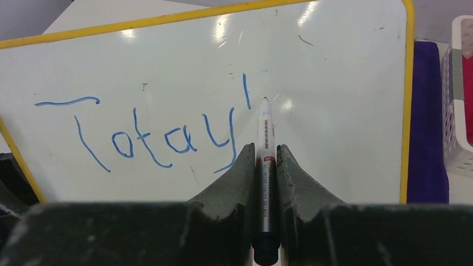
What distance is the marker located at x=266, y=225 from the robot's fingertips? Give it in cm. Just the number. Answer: 5.8
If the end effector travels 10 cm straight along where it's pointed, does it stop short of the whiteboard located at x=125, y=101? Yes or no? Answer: no
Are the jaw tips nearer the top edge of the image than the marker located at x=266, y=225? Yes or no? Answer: yes
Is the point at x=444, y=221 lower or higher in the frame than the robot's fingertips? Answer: lower
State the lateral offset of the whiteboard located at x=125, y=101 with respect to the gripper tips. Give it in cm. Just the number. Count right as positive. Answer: -11.8
